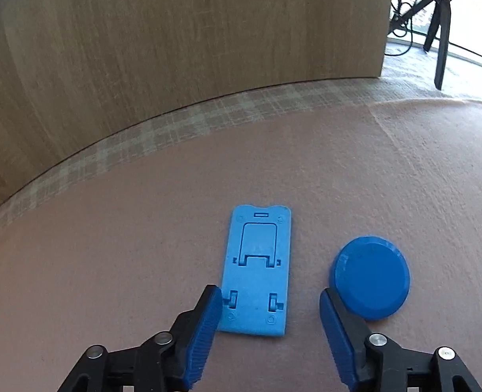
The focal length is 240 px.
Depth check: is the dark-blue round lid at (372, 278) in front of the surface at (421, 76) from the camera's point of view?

Yep

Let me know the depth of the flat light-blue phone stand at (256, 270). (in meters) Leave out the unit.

0.124

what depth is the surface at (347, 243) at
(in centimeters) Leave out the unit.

13.1

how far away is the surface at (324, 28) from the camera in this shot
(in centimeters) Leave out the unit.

18.1

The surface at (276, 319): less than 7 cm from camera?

Nope

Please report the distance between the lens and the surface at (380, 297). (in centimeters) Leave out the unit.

10.3

